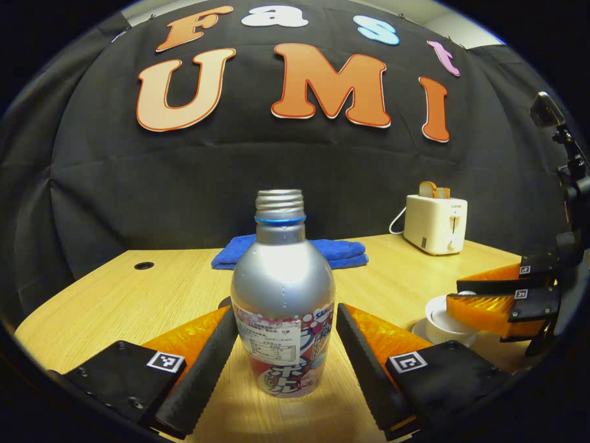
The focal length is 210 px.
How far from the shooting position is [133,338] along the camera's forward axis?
6.29 inches

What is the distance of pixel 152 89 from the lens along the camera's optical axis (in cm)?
35.6

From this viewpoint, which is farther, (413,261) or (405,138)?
(405,138)

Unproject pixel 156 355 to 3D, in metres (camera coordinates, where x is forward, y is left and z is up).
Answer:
(0.061, 0.063, -0.071)

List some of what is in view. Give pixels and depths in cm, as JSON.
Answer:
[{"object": "bottle", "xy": [282, 308], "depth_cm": 9.3}]

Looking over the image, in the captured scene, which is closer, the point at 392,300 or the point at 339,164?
the point at 392,300

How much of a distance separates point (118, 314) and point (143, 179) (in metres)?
0.387

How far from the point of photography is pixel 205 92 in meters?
0.387

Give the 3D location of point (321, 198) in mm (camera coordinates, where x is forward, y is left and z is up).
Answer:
(543, -71, 70)

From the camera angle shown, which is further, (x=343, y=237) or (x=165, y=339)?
(x=343, y=237)

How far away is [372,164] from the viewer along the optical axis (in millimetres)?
546

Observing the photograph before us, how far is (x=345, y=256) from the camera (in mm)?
416

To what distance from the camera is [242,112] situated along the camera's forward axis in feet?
1.386

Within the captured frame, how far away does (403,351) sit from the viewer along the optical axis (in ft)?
0.247

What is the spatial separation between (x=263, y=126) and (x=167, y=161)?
255mm

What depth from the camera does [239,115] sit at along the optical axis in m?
0.424

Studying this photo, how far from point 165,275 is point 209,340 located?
347 mm

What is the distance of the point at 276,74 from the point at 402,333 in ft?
1.943
